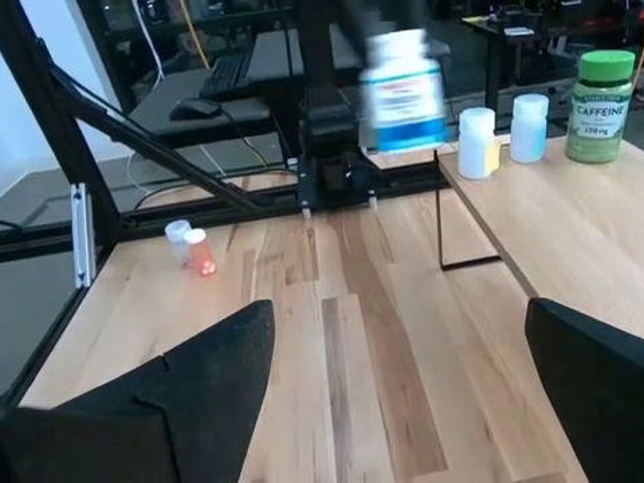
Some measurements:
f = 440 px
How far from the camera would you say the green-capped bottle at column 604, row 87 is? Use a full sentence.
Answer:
The camera is separated from the green-capped bottle at column 604, row 87 by 35.6 cm.
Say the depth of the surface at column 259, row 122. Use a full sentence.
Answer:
The range from the camera to the surface at column 259, row 122 is 100.1 cm.
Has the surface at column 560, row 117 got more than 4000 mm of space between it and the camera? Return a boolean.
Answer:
False
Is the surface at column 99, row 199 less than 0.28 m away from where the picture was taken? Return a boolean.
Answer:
False
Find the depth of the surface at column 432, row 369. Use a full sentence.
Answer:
Seen from the camera, the surface at column 432, row 369 lies at a depth of 40.5 cm.
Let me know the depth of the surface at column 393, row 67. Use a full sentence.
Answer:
The camera sees the surface at column 393, row 67 at a depth of 27.8 cm.
